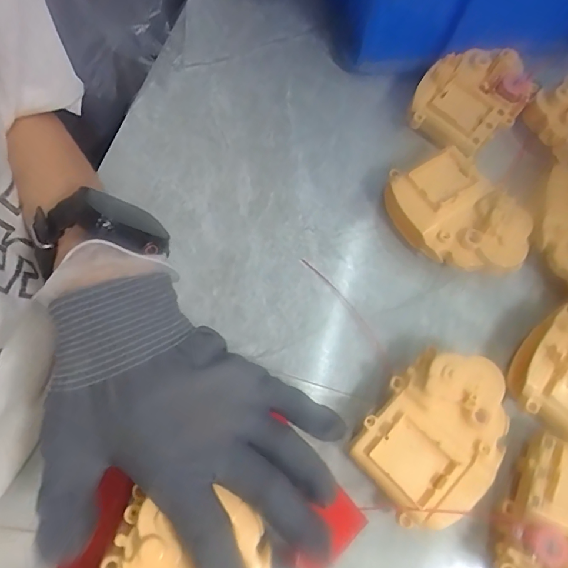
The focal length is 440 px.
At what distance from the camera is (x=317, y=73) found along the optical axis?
0.37 meters

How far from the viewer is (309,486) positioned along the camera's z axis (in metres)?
0.21

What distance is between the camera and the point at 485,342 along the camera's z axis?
308 millimetres

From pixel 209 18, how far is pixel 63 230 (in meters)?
0.28

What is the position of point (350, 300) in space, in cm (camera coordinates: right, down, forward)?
(4.7, 1.2, 30.9)

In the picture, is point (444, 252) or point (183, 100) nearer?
point (444, 252)

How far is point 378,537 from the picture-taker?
0.26 m

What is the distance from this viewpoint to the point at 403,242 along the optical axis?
1.060 feet

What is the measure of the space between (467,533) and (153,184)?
1.041 ft

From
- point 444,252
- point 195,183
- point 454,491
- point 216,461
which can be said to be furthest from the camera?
point 195,183

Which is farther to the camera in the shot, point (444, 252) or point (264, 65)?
point (264, 65)

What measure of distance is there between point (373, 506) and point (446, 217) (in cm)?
19.3

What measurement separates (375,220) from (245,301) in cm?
11.7

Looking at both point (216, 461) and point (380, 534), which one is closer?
point (216, 461)

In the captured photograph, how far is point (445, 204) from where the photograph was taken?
0.976 feet

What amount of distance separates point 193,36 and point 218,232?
195 millimetres

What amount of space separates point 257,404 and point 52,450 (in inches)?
3.73

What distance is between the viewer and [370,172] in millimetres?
345

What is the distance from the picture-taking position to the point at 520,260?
29.3 cm

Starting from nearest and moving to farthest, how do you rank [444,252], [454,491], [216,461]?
[216,461] < [454,491] < [444,252]

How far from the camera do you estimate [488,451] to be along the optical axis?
250 mm

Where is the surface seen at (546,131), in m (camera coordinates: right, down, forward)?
(0.204, -0.119, 0.340)

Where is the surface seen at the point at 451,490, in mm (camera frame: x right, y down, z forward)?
(93, 114, 241)
